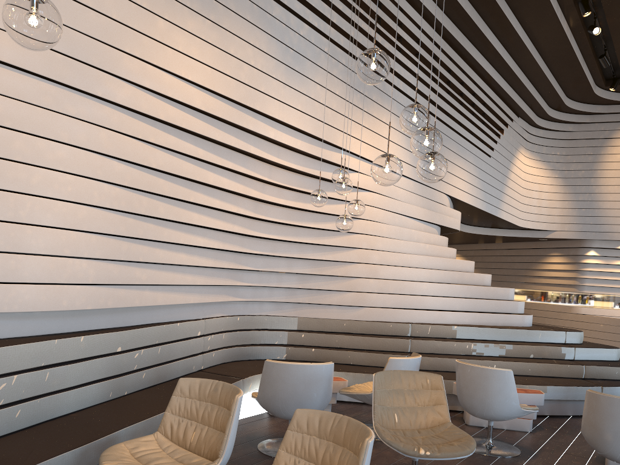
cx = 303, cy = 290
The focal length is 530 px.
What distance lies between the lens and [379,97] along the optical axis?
261 inches

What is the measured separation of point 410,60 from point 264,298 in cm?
399

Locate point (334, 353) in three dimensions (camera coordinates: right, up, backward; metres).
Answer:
(0.37, -0.77, -6.46)

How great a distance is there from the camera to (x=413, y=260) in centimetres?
711

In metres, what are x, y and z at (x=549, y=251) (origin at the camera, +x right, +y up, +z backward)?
(6.30, 0.99, -13.70)

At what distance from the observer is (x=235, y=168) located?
490cm

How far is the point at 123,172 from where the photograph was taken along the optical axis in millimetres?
3844

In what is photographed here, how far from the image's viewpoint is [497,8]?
7.96 metres

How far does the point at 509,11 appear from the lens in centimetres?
826

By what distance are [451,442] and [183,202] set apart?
284cm

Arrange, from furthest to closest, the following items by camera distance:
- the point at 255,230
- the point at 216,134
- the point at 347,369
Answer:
1. the point at 347,369
2. the point at 255,230
3. the point at 216,134

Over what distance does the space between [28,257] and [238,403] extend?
5.28 feet

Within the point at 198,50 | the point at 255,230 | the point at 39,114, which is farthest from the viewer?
the point at 255,230

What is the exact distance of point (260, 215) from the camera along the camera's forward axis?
18.3 ft

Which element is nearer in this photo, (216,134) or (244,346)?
(216,134)

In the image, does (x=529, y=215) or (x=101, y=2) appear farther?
(x=529, y=215)

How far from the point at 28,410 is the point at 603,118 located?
524 inches

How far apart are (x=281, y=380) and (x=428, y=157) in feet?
6.67

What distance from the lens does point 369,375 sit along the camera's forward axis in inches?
237

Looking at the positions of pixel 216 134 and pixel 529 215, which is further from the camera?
pixel 529 215

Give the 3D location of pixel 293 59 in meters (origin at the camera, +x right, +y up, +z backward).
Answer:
(-0.10, 2.25, -5.20)

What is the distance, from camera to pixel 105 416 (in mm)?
3629

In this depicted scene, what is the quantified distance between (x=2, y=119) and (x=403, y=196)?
531 cm
